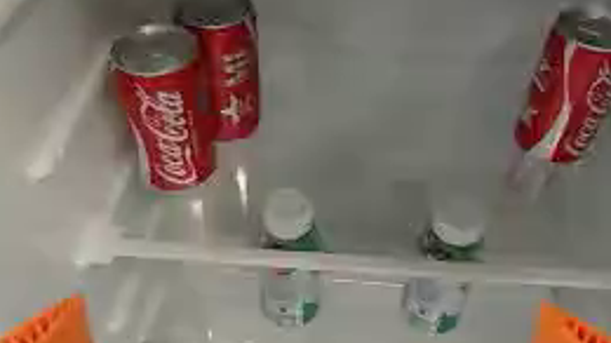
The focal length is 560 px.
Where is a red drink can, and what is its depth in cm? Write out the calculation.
Position in the image: (581, 74)
Edge pixels: (550, 160), (602, 12)
Apparent size = √((602 − 550)² + (160 − 12)²) = 157 px
Physical size ≈ 11.0 cm
Distance = focal length × physical size / apparent size = 560 × 11.0 / 157 = 39.2 cm
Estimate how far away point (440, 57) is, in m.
0.550
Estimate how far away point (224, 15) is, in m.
0.374
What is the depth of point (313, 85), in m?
0.587
